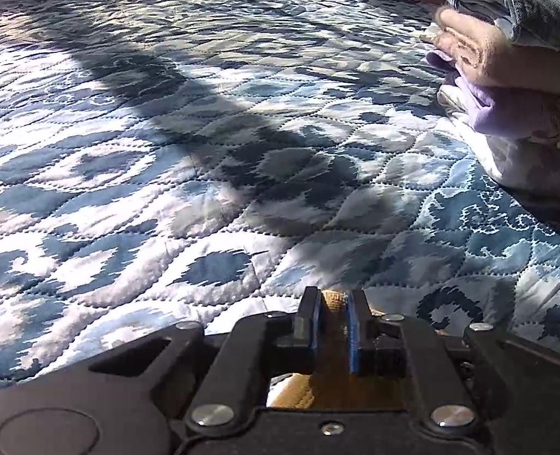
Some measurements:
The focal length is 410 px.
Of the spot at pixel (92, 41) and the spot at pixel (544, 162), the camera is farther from the spot at pixel (92, 41).
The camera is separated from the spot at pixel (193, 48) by 46.0 cm.
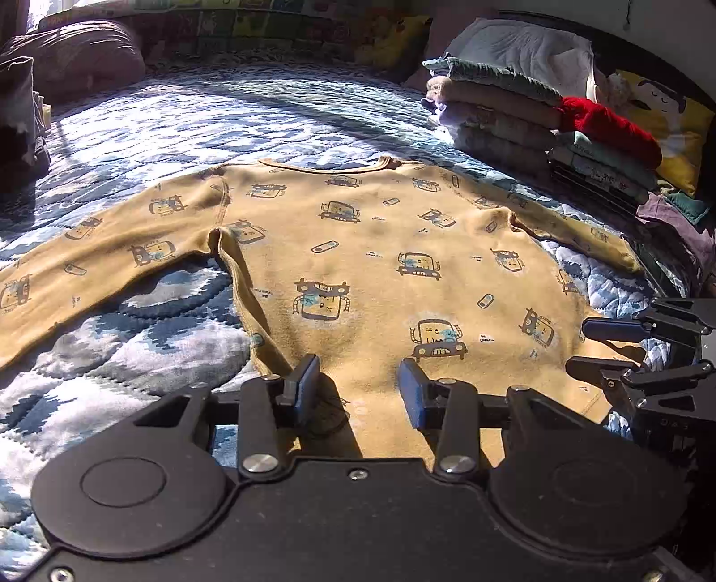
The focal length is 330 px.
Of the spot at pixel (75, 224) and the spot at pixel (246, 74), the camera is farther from the spot at pixel (246, 74).
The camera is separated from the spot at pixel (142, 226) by 20.1 cm.
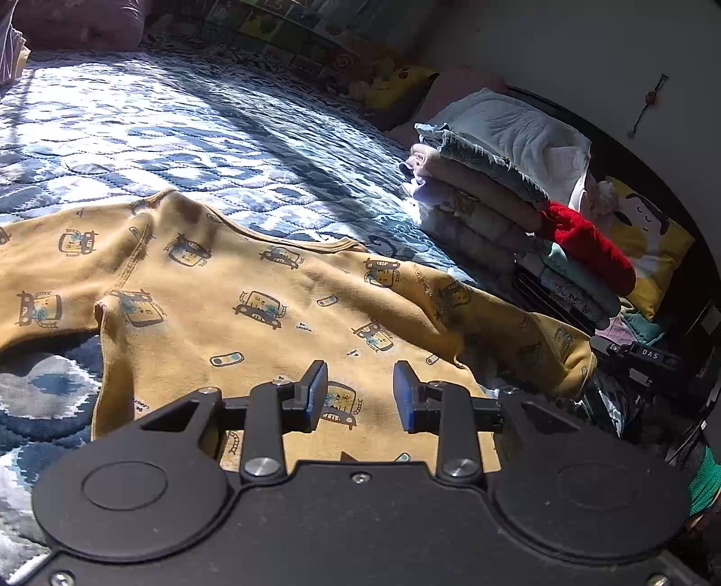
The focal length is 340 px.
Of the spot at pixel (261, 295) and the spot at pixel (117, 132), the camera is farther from the spot at pixel (117, 132).
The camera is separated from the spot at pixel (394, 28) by 146.5 cm.
